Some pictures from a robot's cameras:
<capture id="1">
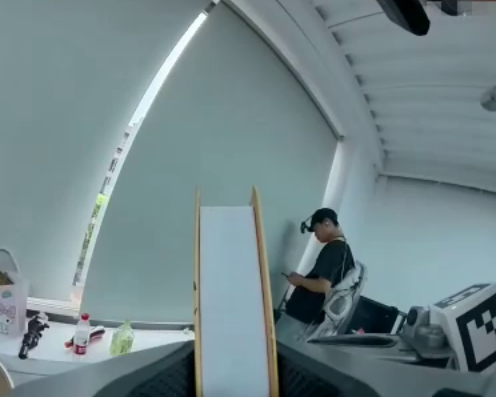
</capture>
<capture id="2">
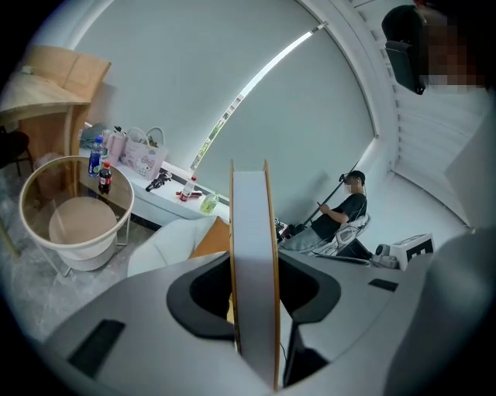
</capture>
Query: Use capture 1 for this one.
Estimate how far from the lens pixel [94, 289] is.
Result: I'd say 71.3cm.
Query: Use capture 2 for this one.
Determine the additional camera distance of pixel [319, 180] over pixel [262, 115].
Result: It's 45.5cm farther away.
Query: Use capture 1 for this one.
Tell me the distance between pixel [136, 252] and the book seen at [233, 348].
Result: Estimated: 98.4cm.
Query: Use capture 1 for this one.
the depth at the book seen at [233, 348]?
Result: The depth is 6.4cm.
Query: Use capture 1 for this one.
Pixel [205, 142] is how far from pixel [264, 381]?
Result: 117.7cm
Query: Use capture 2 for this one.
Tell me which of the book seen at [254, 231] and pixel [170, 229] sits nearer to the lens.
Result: The nearer one is the book seen at [254, 231].
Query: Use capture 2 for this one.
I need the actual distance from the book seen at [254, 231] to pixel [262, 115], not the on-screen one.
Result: It comes to 99.7cm.
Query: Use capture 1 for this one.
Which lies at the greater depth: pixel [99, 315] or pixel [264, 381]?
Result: I'd go with pixel [99, 315].
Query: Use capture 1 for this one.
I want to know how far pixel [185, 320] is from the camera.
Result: Maybe 103.2cm.
